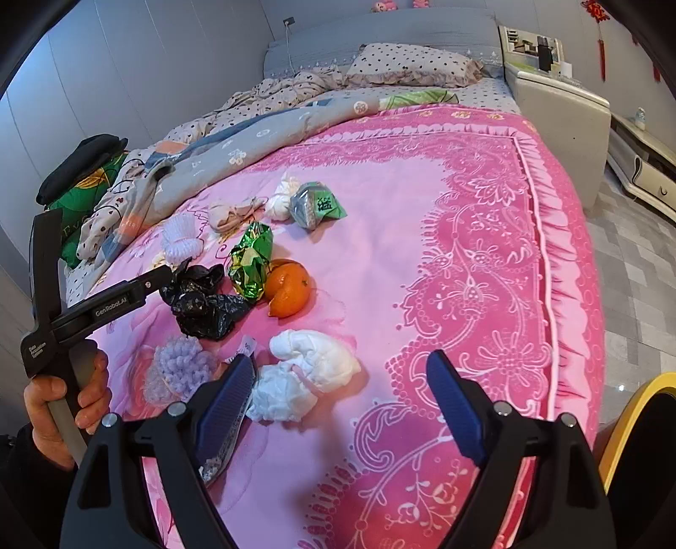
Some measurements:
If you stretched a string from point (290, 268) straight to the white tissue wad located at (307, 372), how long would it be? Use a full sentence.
Point (290, 268) and the white tissue wad located at (307, 372) are 10.8 cm apart.

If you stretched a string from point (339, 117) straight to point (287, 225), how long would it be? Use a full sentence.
Point (339, 117) and point (287, 225) are 46.0 cm apart.

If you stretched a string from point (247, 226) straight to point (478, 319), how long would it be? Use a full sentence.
Point (247, 226) and point (478, 319) are 32.7 cm apart.

